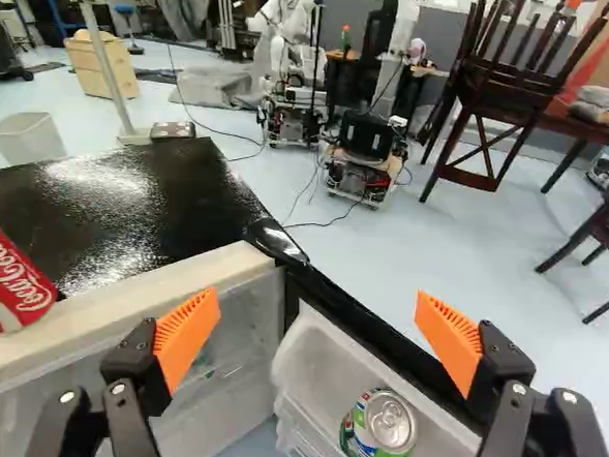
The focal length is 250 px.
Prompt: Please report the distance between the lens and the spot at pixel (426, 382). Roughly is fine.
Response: Roughly 0.22 m from the viewpoint.

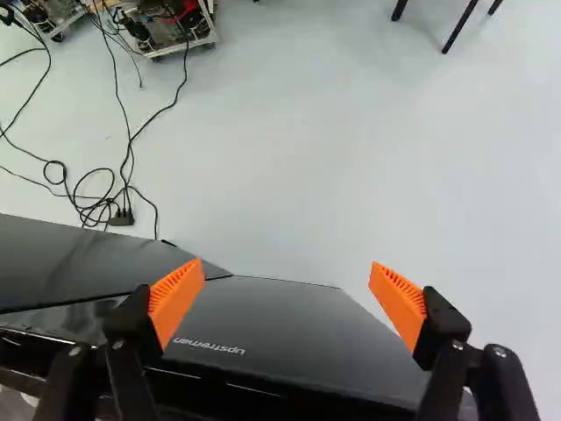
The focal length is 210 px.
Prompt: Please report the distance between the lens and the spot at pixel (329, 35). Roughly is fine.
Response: Roughly 1.17 m from the viewpoint.

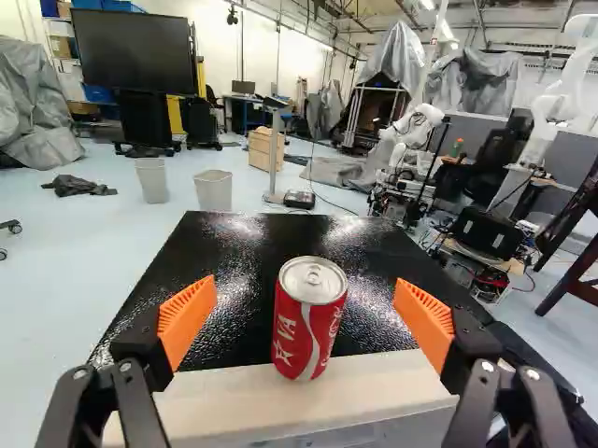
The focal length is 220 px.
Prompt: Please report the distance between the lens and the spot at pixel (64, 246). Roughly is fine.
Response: Roughly 1.48 m from the viewpoint.

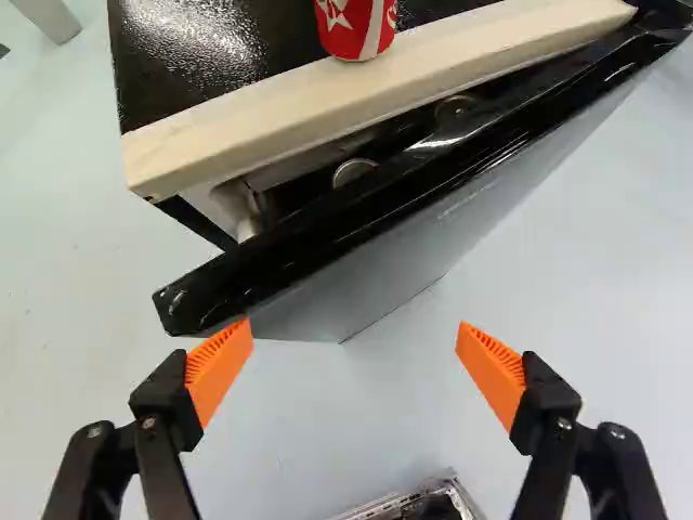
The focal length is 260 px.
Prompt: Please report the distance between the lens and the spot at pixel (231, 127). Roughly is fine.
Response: Roughly 0.19 m from the viewpoint.

